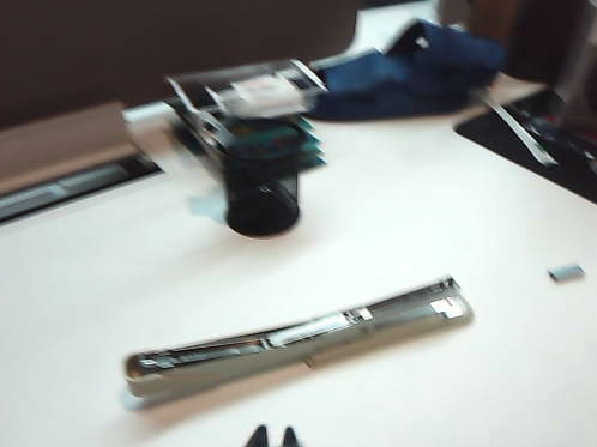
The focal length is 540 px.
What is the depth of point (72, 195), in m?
0.609
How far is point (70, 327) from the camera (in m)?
0.462
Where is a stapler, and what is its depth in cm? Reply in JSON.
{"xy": [294, 339], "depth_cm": 42.7}
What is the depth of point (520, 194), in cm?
64.8
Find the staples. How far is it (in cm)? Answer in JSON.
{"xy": [565, 272], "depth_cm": 54.1}
